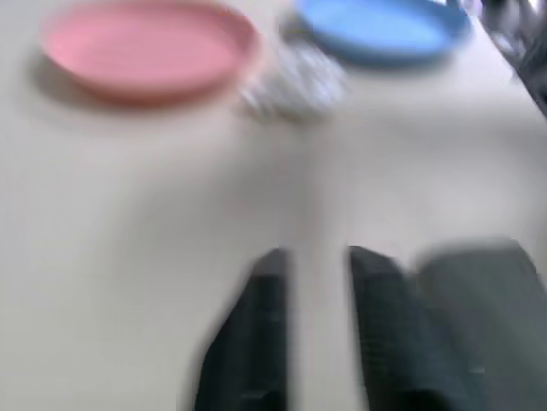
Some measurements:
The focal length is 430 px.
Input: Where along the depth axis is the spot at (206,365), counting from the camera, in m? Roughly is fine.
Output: Roughly 0.07 m
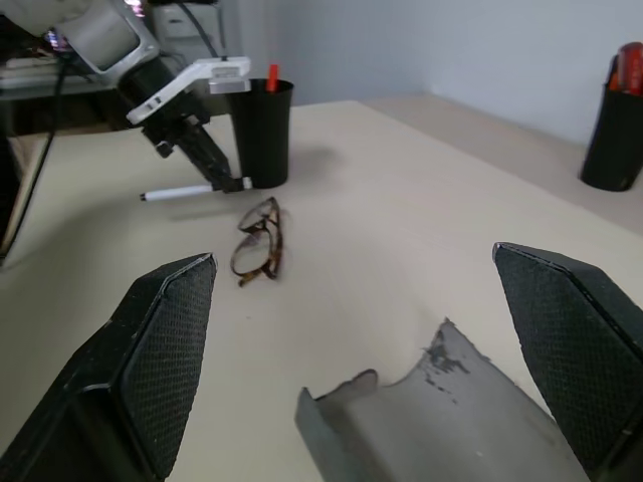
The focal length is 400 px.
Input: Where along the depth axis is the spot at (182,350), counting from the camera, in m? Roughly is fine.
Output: Roughly 0.08 m
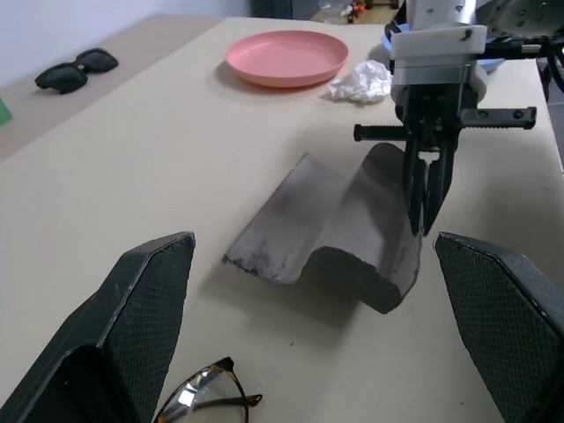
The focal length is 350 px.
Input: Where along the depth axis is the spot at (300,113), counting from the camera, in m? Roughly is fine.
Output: Roughly 0.44 m
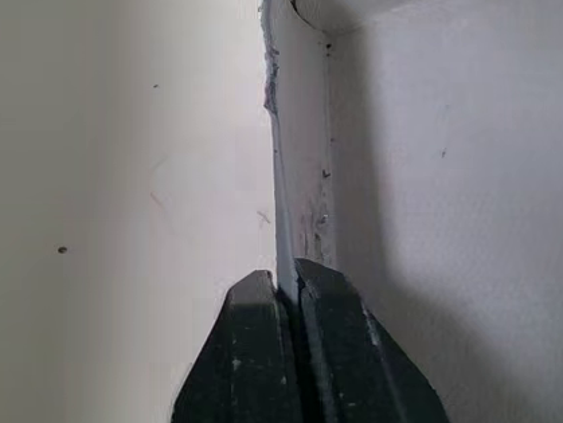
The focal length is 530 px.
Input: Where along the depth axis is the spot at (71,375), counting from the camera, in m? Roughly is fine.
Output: Roughly 0.13 m
